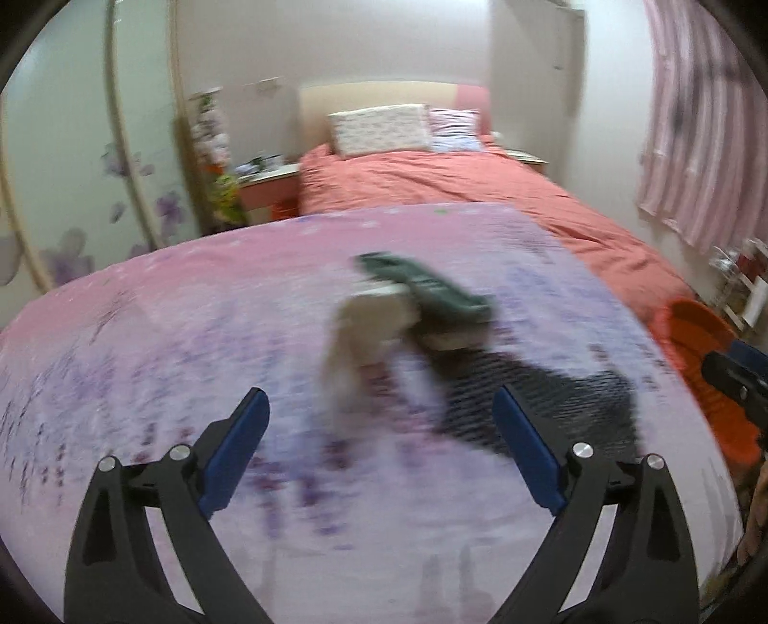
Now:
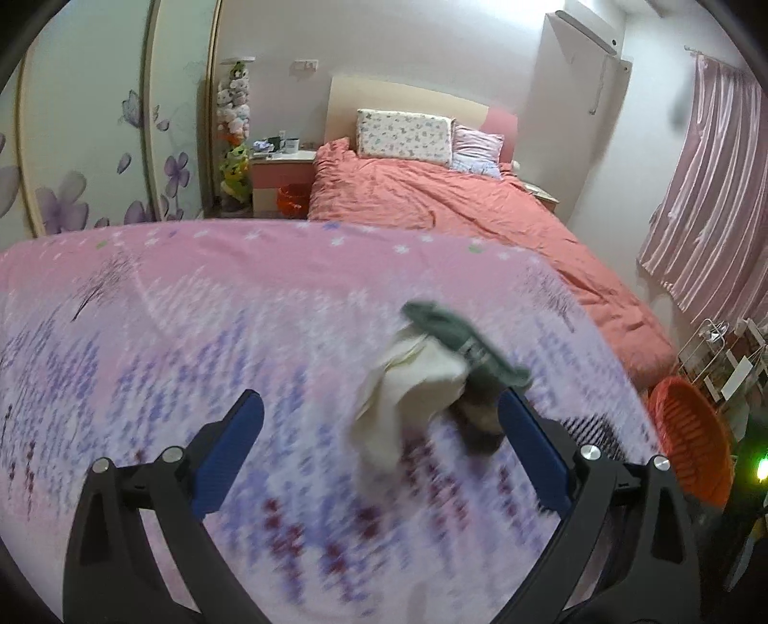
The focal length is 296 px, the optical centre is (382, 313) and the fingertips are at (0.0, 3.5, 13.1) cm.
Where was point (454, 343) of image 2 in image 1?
[402, 279]
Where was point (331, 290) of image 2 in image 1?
[306, 268]
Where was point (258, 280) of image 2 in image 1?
[243, 274]
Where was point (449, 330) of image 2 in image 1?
[397, 270]
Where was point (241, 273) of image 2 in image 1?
[228, 273]
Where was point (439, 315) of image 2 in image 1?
[388, 258]
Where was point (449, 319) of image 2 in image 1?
[398, 263]
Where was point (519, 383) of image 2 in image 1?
[476, 307]
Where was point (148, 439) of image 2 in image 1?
[159, 412]
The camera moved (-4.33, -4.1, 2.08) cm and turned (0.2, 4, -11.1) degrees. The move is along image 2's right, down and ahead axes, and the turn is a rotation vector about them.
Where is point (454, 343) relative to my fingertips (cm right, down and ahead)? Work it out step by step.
Same point in image 1: (402, 279)
Lens distortion: small
Without the rotation = (402, 279) rotated by (-0.2, -4, 11.1) degrees = (387, 283)
Disparity in x = 387 - 454 = -67 px
Pixels from centre = 387 - 382 = 5 px
Depth = (focal length * move right - pixels from centre * move ahead) / disparity = (296 * (-4.33) - 5 * 2.08) / (-67) = (-1281.68 - 10.4) / (-67) = -1292.08 / (-67) = 19.3 cm
Right of the camera = (x - centre x) * depth / focal length = (454 - 382) * 19.3 / 296 = 4.7 cm
Down from the camera = (y - centre y) * depth / focal length = (343 - 313) * 19.3 / 296 = 2.0 cm
From the fingertips = (right, down, depth) - fingertips = (4.7, 2.0, 19.3) - (0.0, 3.5, 13.1) = (4.7, -1.5, 6.2) cm
If I closed now, would that point be between the fingertips? no
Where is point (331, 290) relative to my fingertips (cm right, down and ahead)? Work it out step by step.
Same point in image 1: (306, 268)
Lens distortion: small
Without the rotation = (306, 268) rotated by (-0.2, -4, 11.1) degrees = (294, 252)
Disparity in y = 252 - 290 = -38 px
Pixels from centre = 252 - 313 = -61 px
Depth = (focal length * move down - pixels from centre * move ahead) / disparity = (296 * (-4.1) - (-61) * 2.08) / (-38) = (-1213.6 - (-126.88)) / (-38) = -1086.72 / (-38) = 28.6 cm
Right of the camera = (x - centre x) * depth / focal length = (331 - 382) * 28.6 / 296 = -4.9 cm
Down from the camera = (y - centre y) * depth / focal length = (290 - 313) * 28.6 / 296 = -2.2 cm
From the fingertips = (right, down, depth) - fingertips = (-4.9, -2.2, 28.6) - (0.0, 3.5, 13.1) = (-4.9, -5.7, 15.5) cm
If I closed now, would that point be between the fingertips? no
